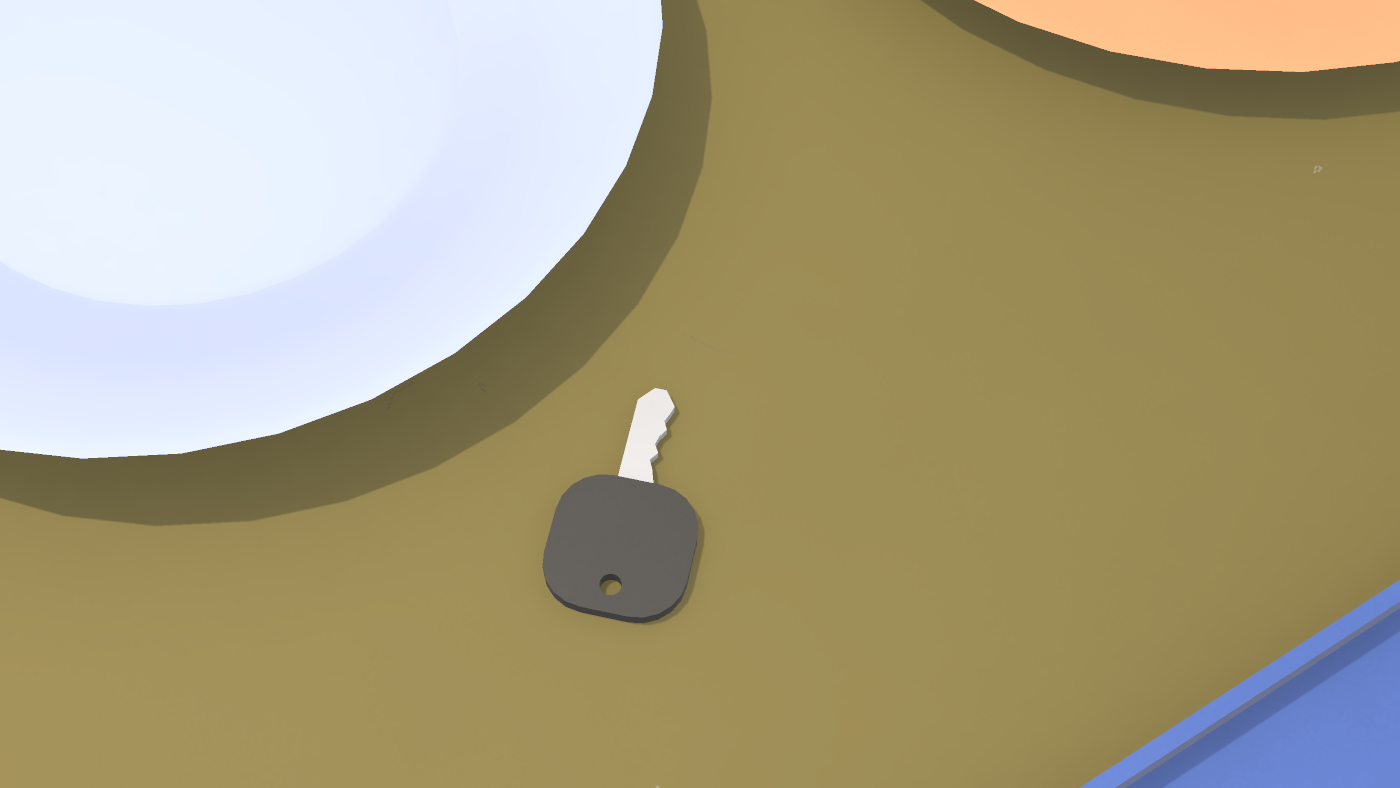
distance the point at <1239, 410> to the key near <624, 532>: 0.12 meters.
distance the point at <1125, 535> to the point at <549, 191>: 0.12 meters.
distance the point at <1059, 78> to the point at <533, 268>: 0.12 meters.
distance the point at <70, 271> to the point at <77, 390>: 0.03 meters.
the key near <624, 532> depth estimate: 0.34 meters.
